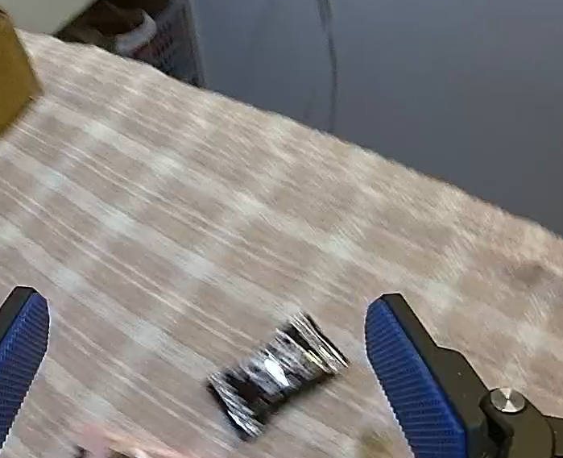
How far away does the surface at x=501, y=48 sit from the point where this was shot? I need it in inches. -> 21.8
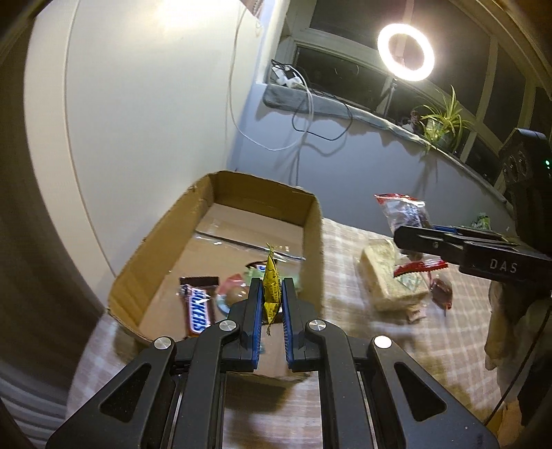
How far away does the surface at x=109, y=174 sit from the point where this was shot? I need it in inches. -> 6.2
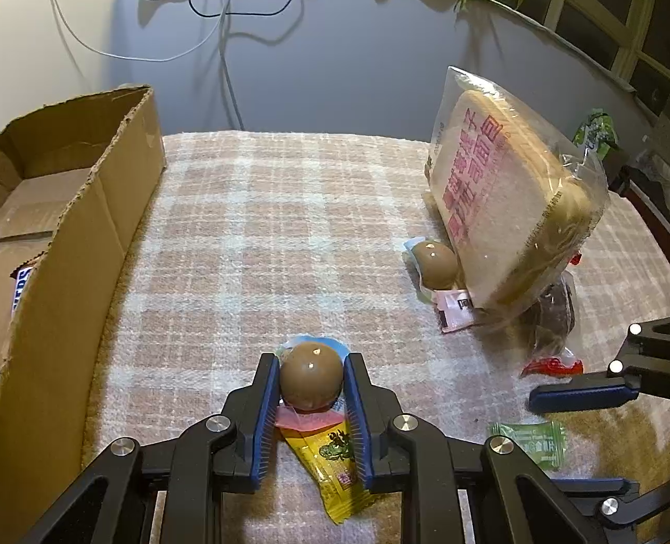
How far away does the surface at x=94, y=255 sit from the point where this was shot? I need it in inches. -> 4.2
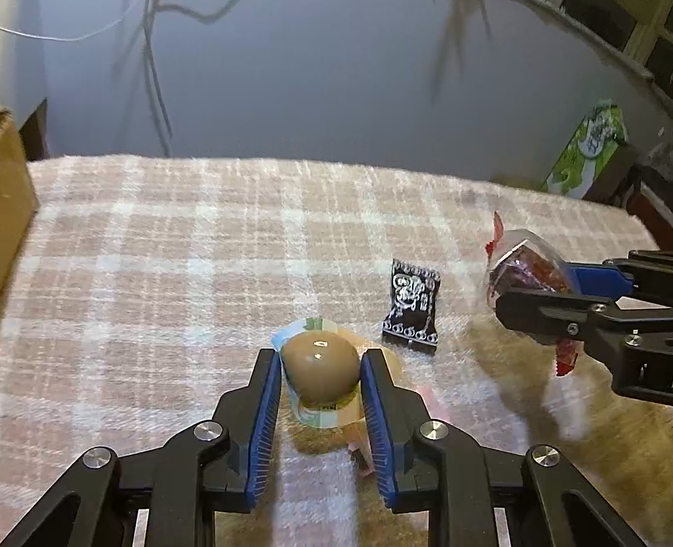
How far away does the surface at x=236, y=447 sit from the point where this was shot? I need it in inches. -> 2.9
